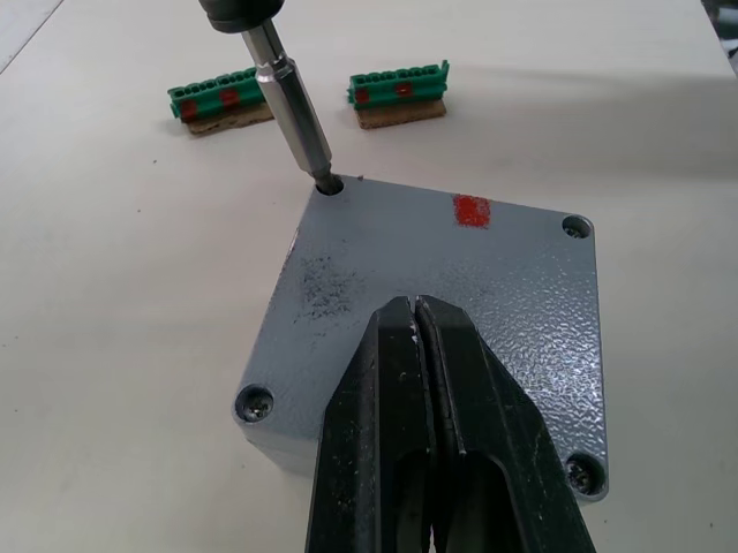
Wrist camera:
**Can you tell how much farther the camera is from the point at (177, 83) than from the flat grey speckled lid at (450, 300)? I need it in meters.**
0.116

**Can you tell how much farther the camera is from the point at (263, 121) than from the point at (418, 288)? I need it in meters.**
0.104

**Can you tell how much farther the camera is from the point at (179, 516) than from the point at (316, 339)? I need it in meters.**
0.024

**Can you tell how much farther the camera is from the point at (5, 33) than from the point at (264, 468)? I need it in meters.**
0.108

